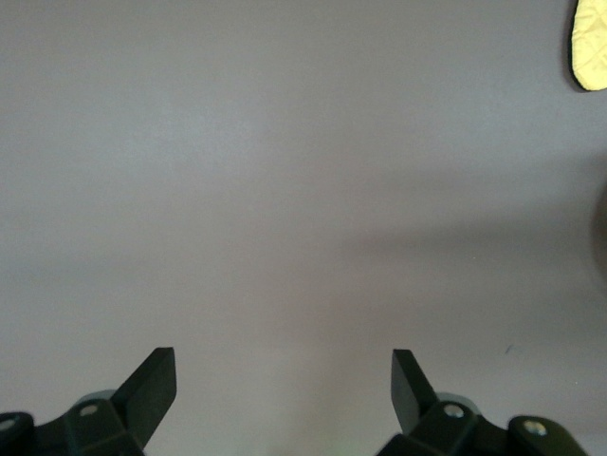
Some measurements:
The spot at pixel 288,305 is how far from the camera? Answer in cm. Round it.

Roughly 62 centimeters from the viewpoint.

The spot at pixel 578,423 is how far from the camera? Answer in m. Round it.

Around 0.65 meters.

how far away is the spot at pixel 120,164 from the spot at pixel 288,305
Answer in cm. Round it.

Roughly 35 centimeters.

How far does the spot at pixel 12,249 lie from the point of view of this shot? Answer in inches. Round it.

The camera is 24 inches from the spot at pixel 12,249.

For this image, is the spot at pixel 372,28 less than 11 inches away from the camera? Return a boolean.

False

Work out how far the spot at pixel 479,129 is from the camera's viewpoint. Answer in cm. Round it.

Estimated at 55 centimeters.

